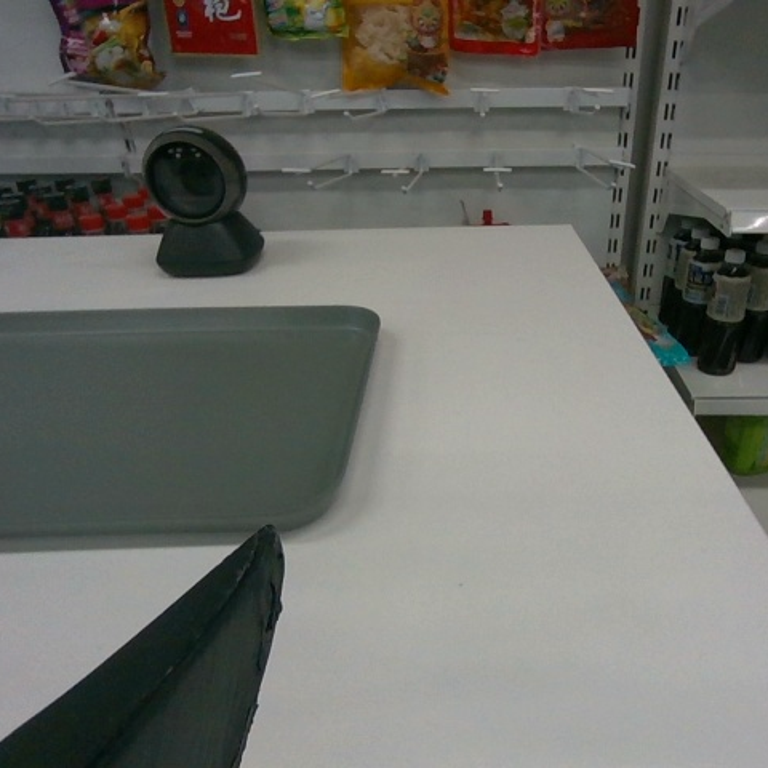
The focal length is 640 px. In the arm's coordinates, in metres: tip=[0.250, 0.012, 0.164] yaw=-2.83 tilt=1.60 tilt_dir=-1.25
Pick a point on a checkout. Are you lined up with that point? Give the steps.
Checkout: pixel (519, 480)
Spot straight below the gripper: below the image
Offset right in the image ≈ 0.010 m
Offset up in the image ≈ 0.212 m
Image right, in the arm's axes = (cos(yaw), sin(yaw)) = (cos(-2.83), sin(-2.83)) = (-0.952, -0.307)
Image up, in the arm's axes = (-sin(yaw), cos(yaw)) = (0.307, -0.952)
Move = offset right × image right + offset up × image up = 0.010 × (-0.952, -0.307) + 0.212 × (0.307, -0.952) = (0.056, -0.205) m
Goal = tip + move = (0.250, 0.012) + (0.056, -0.205) = (0.306, -0.193) m
Length of the move = √(0.056² + (-0.205)²) = 0.213 m
Lined up (within 0.02 m)? 0.213 ≥ 0.02, so no
